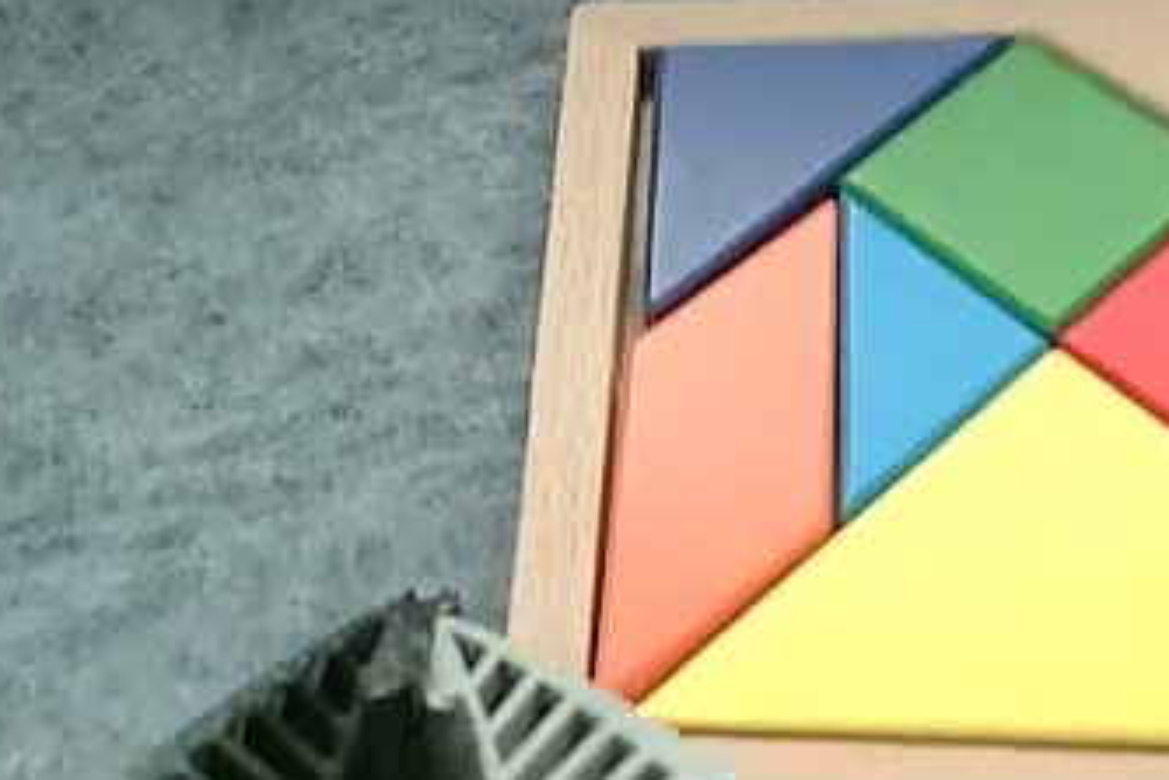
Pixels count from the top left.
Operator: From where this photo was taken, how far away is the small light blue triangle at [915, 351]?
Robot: Looks like 7.5 inches.
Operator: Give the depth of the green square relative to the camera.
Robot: The camera is 7.9 inches from the green square.
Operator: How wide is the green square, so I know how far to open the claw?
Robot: Looks like 1.3 inches.
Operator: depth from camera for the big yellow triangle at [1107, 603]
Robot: It's roughly 6.7 inches from the lens.
